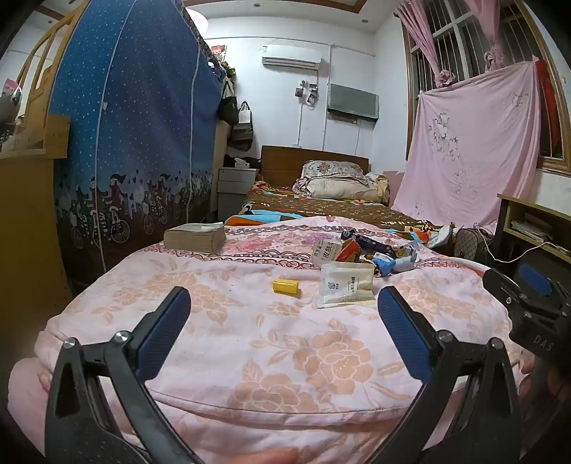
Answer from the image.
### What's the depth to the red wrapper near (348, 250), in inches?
10.5 inches.

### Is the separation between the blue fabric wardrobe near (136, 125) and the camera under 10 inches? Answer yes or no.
No.

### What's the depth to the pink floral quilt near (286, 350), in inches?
5.8 inches.

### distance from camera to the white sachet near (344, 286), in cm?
24.2 centimetres.

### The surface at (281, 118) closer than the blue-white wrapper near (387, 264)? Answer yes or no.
No.

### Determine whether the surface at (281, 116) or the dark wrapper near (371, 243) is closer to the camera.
The dark wrapper near (371, 243).

